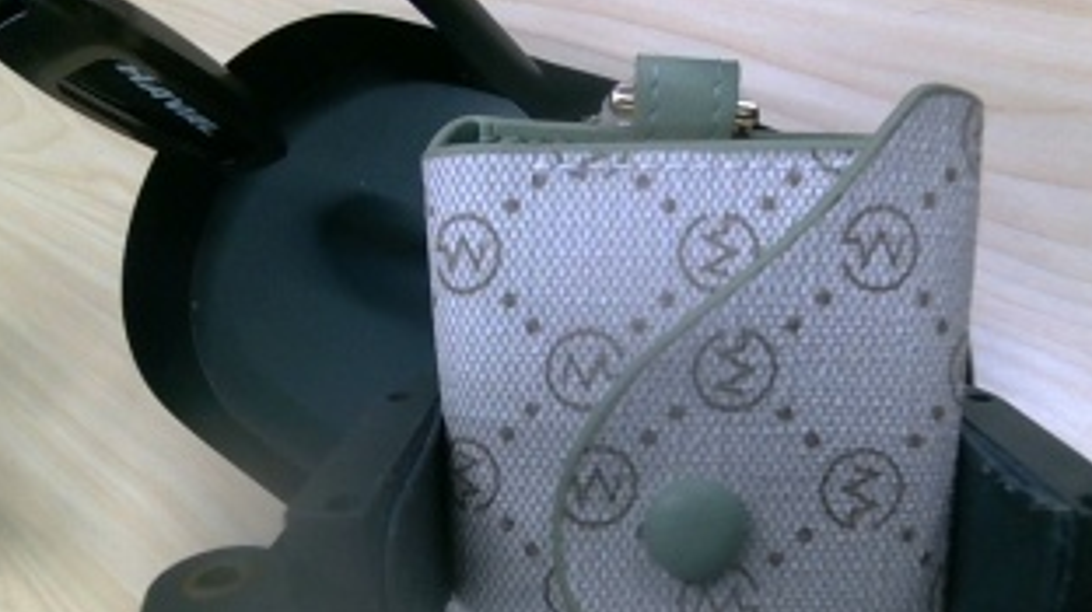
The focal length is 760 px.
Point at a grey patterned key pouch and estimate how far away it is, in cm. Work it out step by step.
Location: (708, 487)
Opposite edges: (449, 430), (957, 430)
Apparent size = 957 - 449 = 508 px
True size ≈ 5.3 cm
Depth = focal length · true size / apparent size = 760 · 5.3 / 508 = 7.9 cm
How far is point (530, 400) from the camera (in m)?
0.078
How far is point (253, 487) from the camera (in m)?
0.269
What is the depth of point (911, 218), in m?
0.072
